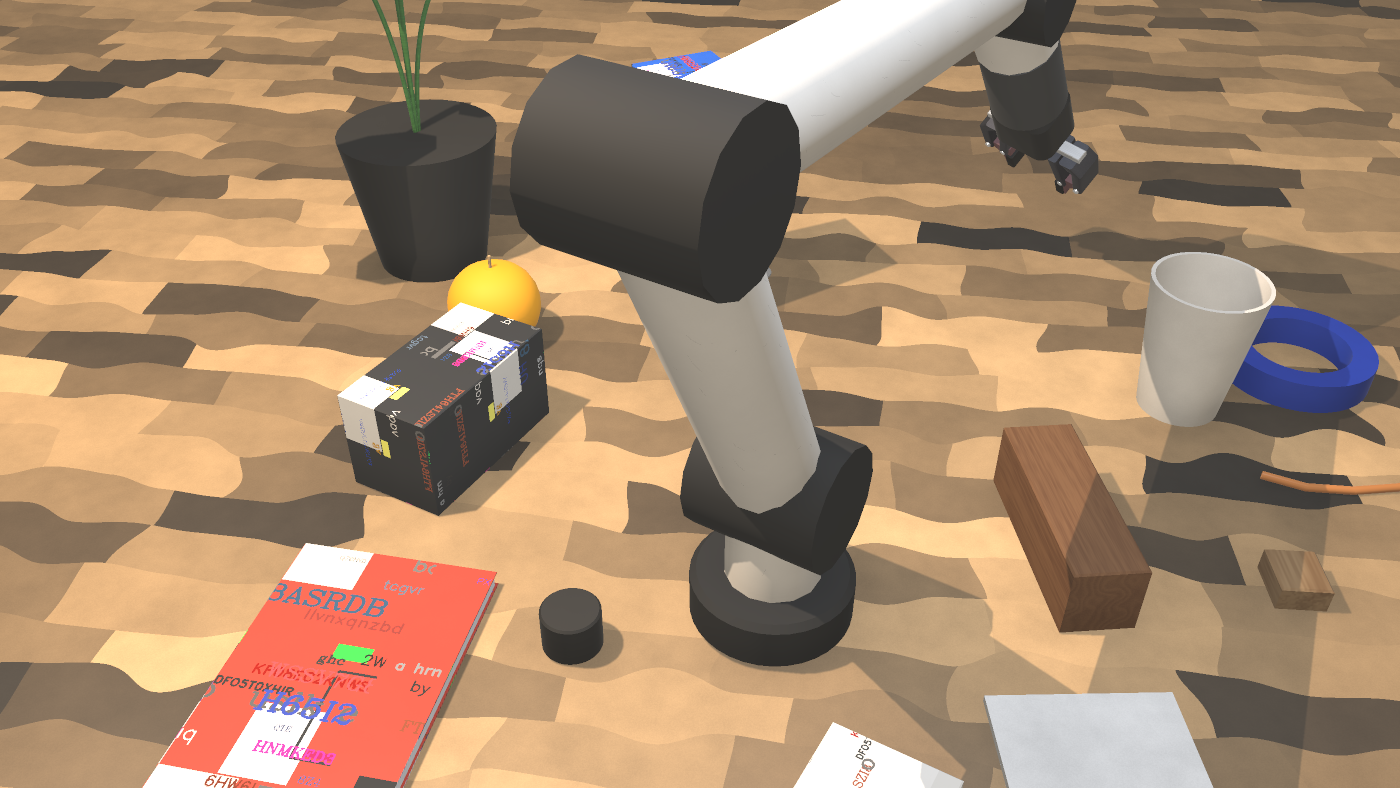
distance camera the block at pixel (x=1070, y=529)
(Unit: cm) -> About 73.0 cm.
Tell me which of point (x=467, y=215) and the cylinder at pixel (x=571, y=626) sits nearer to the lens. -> The cylinder at pixel (x=571, y=626).
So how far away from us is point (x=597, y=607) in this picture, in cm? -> About 70.5 cm.
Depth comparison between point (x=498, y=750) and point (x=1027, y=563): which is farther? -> Point (x=1027, y=563).
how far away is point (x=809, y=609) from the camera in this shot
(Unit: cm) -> About 69.6 cm.
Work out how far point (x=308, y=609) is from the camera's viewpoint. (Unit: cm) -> About 72.7 cm.
